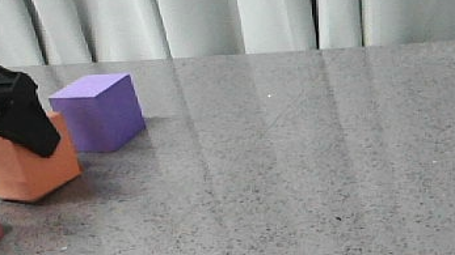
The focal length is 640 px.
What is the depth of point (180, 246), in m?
0.47
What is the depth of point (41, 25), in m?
0.97
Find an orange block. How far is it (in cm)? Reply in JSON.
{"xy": [21, 175], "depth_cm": 55.2}
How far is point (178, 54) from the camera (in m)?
0.87
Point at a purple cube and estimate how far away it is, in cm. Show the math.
Location: (100, 106)
Edges: (84, 78), (118, 147)
Size in the image = sqrt((118 - 84)^2 + (147 - 78)^2) = 77 px
Real size ≈ 8.0 cm
Distance from the camera = focal length * real size / size in the image = 640 * 8.0 / 77 = 66.5 cm
